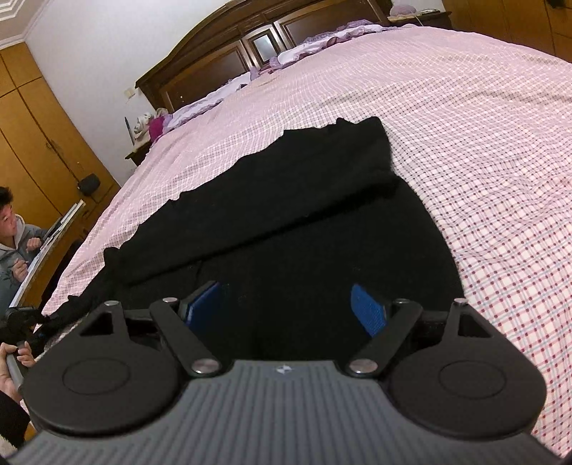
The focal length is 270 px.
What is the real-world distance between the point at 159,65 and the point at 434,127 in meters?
2.188

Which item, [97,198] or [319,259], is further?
[97,198]

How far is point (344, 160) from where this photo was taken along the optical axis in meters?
0.287

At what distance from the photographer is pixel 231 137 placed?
0.532m

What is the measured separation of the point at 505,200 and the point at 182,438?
0.770 feet

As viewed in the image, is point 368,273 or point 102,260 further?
point 102,260

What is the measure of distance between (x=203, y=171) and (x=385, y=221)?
39.4 centimetres

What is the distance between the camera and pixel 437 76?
367 millimetres

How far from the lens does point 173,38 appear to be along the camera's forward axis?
1.580 metres

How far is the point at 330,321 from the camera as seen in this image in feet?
0.536

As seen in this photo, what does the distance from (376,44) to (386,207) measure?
98.7 cm

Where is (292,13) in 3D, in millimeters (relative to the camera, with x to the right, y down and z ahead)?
(28, -1543, 1459)

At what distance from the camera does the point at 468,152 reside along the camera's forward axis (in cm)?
21.4

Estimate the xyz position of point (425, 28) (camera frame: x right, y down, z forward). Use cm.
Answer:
(64.0, -92.5, 85.6)

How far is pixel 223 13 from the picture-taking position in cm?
144.3

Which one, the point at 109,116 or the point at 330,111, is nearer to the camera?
the point at 330,111

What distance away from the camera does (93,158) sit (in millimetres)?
2102
